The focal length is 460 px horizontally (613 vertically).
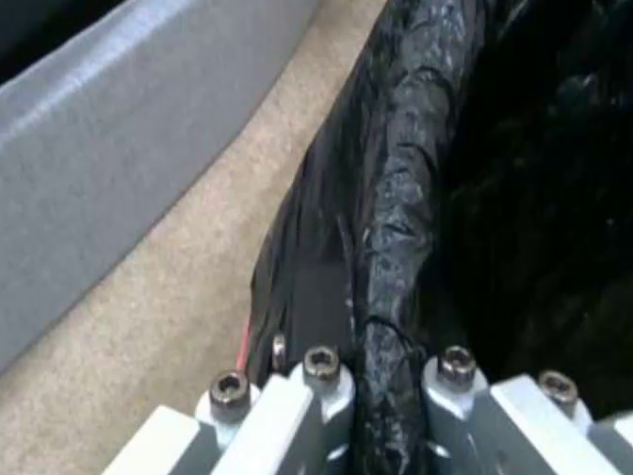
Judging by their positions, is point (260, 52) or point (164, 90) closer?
point (164, 90)

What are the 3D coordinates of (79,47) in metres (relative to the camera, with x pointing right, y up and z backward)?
(-0.227, 0.136, -0.438)

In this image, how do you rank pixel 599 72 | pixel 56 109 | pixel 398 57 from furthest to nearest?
pixel 56 109 > pixel 599 72 > pixel 398 57

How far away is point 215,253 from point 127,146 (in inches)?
5.20

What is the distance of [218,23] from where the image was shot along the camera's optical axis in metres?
0.542

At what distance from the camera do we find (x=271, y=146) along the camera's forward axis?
638 millimetres

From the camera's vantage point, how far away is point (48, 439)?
433 mm

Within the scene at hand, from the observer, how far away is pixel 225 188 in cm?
59.8

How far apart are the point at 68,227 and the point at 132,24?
168 mm

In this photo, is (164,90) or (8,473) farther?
(164,90)

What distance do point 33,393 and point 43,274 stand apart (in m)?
0.091

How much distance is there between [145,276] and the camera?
0.529 m

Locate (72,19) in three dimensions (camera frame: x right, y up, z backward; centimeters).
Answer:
(-23.3, 15.6, -43.7)

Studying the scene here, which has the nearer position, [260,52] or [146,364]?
[146,364]

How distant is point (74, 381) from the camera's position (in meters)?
0.464

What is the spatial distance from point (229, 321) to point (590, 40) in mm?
402

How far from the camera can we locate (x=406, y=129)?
119 millimetres

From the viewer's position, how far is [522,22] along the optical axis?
15.6 centimetres

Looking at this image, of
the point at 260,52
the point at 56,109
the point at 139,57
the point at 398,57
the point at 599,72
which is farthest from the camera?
the point at 260,52

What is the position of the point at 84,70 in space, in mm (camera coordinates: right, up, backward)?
(-218, 118, -430)

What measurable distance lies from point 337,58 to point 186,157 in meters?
0.295

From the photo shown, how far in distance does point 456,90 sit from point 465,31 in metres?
0.016

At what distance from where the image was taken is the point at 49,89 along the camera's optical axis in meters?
0.413
